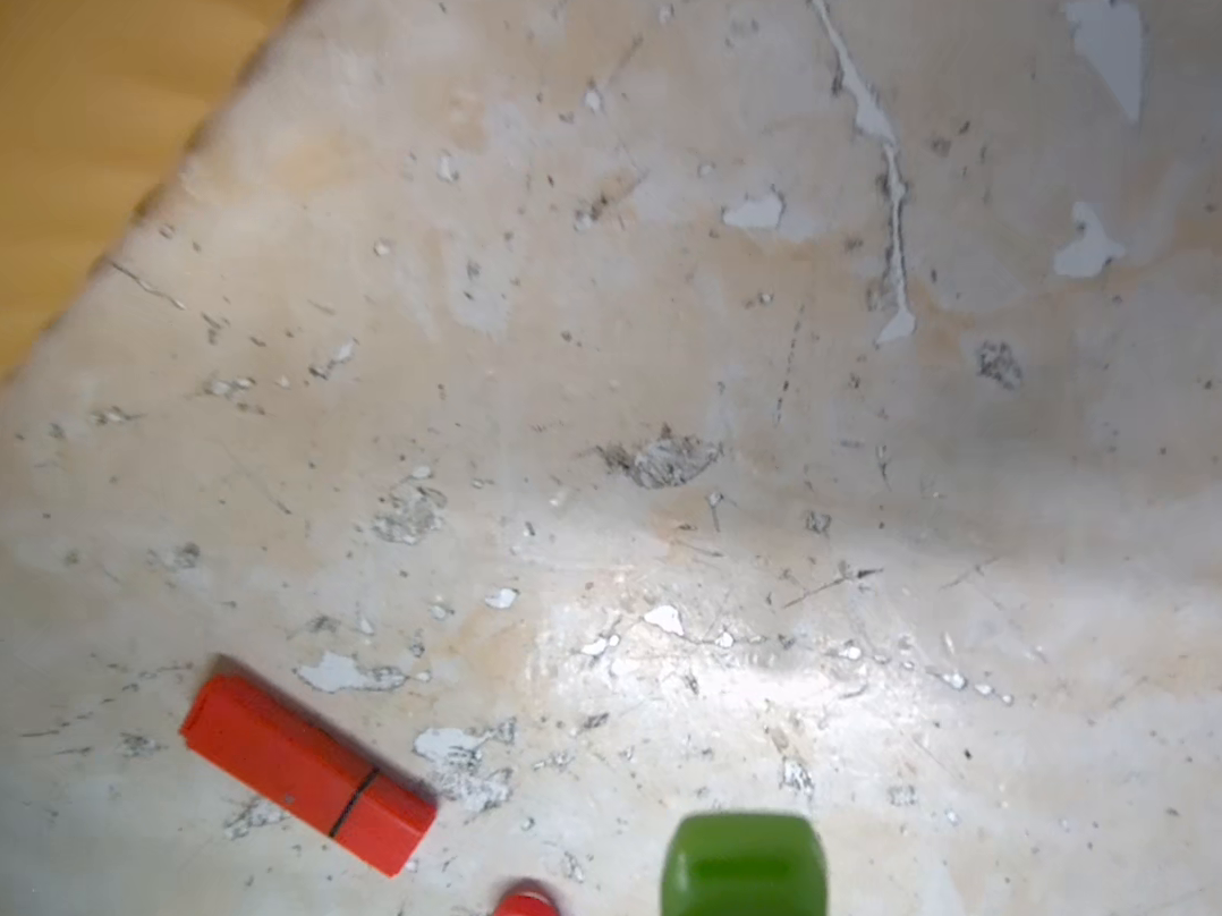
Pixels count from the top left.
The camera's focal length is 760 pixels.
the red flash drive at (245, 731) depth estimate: 16.3 cm
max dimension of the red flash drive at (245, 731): 5.4 cm
